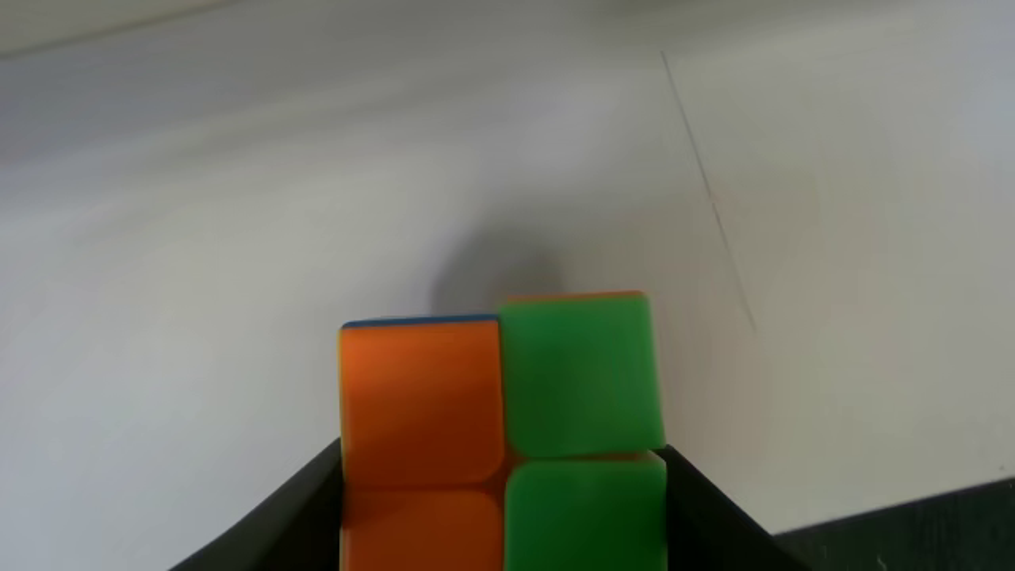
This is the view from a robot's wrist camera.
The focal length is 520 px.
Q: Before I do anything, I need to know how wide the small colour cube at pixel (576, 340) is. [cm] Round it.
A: around 3cm
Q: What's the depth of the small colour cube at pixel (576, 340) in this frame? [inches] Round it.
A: around 4in
